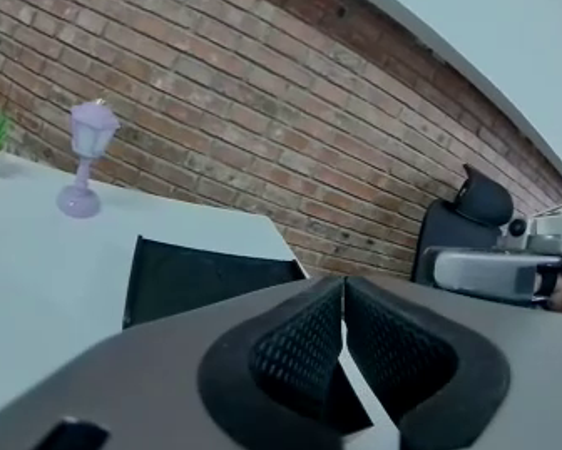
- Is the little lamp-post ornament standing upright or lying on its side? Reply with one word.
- Upright
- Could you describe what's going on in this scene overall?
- Pale surfaces stand in front of a brick wall, with a small lantern ornament and a flat black item on the left. On the right there is a black object beside some grey and silver equipment. Two dark gripper fingers with textured inner faces reach in from the bottom.
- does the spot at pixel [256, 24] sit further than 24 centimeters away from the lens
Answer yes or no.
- yes
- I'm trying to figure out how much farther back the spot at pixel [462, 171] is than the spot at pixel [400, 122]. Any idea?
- roughly 10.8 centimeters
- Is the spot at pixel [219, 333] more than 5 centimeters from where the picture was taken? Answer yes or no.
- yes
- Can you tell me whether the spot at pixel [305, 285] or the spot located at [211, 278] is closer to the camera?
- the spot at pixel [305, 285]
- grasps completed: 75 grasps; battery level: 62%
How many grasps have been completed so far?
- 75 grasps have been completed so far.
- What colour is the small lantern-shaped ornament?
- The lantern-shaped ornament is pale purple.
